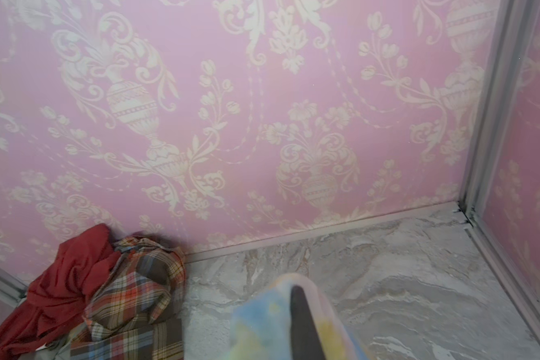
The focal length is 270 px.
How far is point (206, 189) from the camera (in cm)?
58.9
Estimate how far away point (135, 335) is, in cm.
49.3
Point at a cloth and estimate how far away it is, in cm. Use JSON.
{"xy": [128, 348], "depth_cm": 48.3}
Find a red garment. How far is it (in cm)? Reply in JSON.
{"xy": [60, 290], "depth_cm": 57.1}
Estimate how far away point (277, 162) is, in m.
0.551
